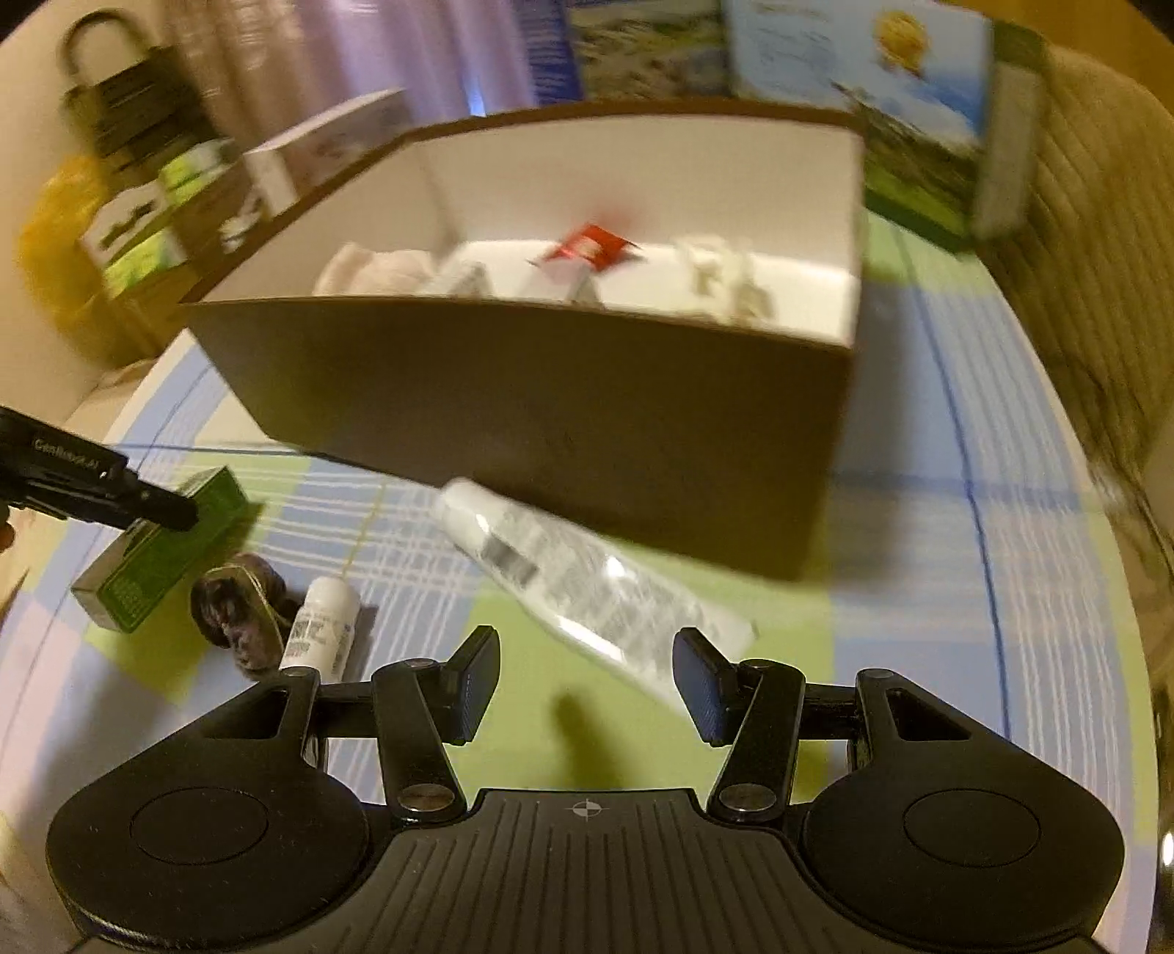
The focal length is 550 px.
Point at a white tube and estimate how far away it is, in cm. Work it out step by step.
Pixel: (587, 585)
Endpoints: (556, 634), (611, 544)
Apparent span = √((611 − 556)² + (634 − 544)²) = 105 px
True span ≈ 4.3 cm
Distance = focal length × true span / apparent span = 550 × 4.3 / 105 = 22.5 cm
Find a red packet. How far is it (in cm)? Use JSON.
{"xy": [589, 246], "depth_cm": 35.1}
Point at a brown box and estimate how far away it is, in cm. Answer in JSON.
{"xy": [556, 419], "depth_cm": 18.4}
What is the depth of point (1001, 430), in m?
0.231
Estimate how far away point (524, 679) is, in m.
0.207
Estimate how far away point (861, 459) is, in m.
0.239
